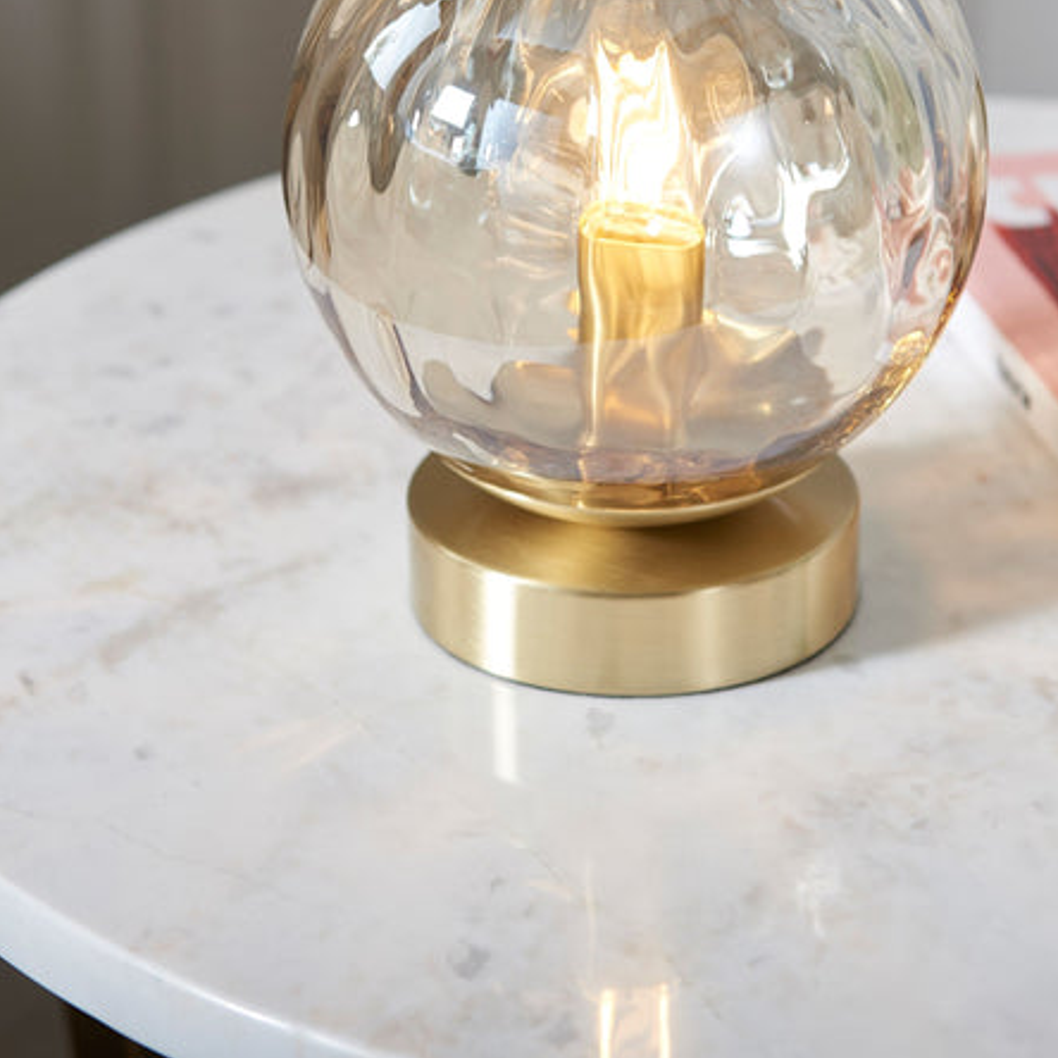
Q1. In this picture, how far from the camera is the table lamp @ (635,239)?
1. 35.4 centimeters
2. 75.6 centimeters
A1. 2

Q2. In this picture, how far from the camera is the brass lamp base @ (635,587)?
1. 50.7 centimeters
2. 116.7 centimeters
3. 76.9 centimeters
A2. 3

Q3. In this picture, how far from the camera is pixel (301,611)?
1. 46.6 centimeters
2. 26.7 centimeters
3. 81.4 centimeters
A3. 3

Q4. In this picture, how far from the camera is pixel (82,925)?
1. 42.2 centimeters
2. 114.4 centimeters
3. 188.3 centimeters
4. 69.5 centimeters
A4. 4

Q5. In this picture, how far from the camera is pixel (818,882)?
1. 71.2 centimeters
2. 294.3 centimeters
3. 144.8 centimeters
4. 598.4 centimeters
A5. 1

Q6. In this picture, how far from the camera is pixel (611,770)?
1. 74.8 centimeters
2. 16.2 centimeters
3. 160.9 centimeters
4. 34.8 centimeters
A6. 1

